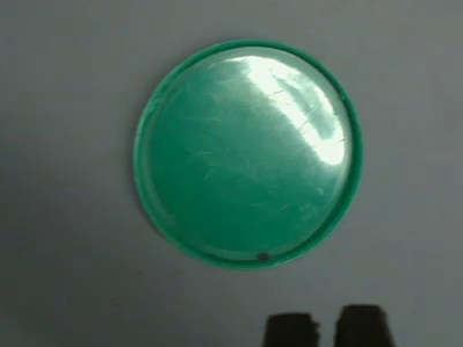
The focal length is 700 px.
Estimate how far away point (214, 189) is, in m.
0.275
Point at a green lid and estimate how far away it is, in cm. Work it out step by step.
Pixel: (247, 150)
Edge pixels: (132, 154), (362, 154)
Size in pixels = 362 - 132 = 230 px
Actual size ≈ 8.9 cm
Distance = focal length · actual size / size in pixels = 700 · 8.9 / 230 = 27.1 cm
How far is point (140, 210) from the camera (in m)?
0.276
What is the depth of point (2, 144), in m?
0.271
